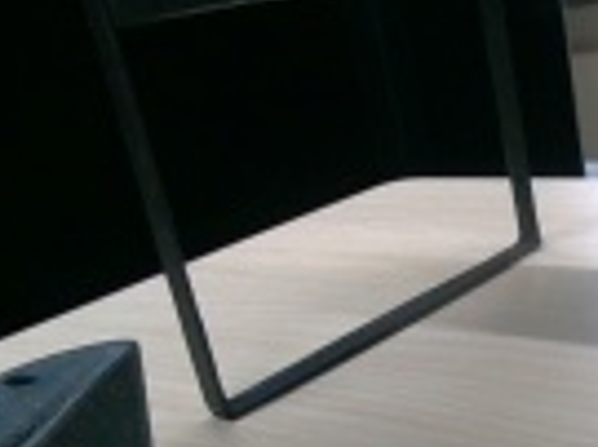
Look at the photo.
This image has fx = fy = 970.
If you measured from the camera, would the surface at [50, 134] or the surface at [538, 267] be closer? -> the surface at [538, 267]
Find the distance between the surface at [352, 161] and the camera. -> roughly 1.56 m
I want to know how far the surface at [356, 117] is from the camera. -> roughly 1.54 m
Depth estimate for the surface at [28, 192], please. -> roughly 1.45 m
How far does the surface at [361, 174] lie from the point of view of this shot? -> roughly 1.57 m
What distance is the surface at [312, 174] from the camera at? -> roughly 1.55 m
